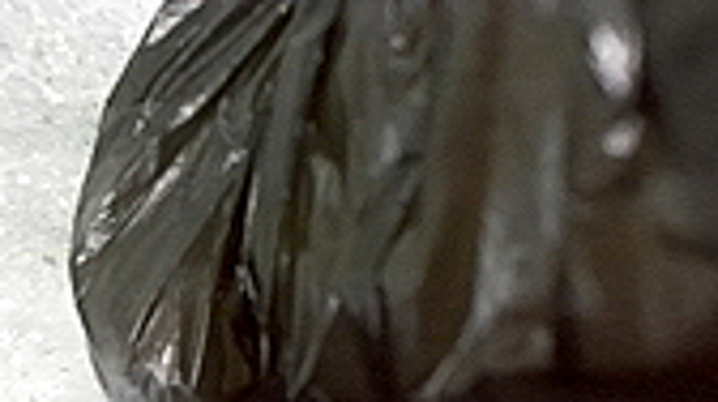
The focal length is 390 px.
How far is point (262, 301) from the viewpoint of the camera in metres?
0.131

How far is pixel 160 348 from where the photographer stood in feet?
0.454

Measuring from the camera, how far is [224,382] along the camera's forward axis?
0.438 feet

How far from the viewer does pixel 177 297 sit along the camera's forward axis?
0.140 meters

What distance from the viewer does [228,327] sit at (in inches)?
5.32

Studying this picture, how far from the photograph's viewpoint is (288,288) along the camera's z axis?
0.413 feet
